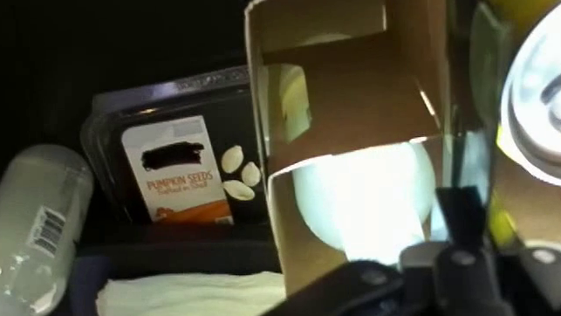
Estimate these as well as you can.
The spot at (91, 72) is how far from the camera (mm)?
about 378 millimetres
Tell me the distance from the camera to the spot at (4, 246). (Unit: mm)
about 331 millimetres
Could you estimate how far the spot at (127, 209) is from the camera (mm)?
about 424 millimetres
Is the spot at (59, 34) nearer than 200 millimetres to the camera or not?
no
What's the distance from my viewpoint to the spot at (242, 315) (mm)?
about 395 millimetres
